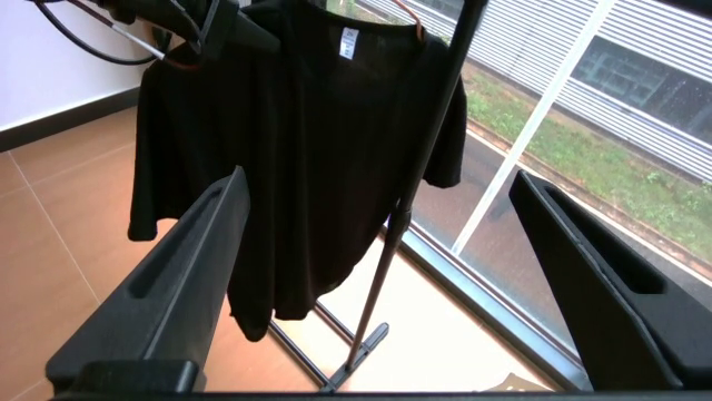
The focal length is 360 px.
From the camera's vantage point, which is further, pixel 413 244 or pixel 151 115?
pixel 413 244

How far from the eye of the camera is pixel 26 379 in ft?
3.33

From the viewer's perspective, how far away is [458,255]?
4.540ft

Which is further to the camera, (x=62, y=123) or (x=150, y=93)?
(x=62, y=123)

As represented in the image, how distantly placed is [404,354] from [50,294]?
46.63 inches

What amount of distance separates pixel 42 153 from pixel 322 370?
1511mm

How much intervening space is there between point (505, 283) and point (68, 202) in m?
1.71

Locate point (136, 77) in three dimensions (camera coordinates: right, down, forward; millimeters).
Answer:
(-1149, -668, 1855)

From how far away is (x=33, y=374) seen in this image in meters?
1.03

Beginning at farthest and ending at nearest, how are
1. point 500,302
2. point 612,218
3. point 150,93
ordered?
point 500,302 → point 612,218 → point 150,93

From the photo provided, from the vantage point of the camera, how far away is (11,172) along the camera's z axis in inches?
56.89

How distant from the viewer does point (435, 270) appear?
135.6 cm

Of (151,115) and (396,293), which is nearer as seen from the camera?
(151,115)

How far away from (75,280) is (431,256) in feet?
4.14

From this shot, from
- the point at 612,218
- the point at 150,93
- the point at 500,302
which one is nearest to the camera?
the point at 150,93

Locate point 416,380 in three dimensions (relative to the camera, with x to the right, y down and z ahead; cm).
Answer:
(19.7, 55.9, 113.2)

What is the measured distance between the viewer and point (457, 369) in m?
1.16

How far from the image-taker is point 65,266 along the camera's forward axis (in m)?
1.23

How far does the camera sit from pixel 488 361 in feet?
3.90

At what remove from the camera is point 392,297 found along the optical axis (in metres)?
1.29

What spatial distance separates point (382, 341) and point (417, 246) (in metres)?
0.39

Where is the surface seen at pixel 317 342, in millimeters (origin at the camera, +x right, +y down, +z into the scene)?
(-122, 457, 1182)

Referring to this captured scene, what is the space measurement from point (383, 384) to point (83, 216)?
1.27 m
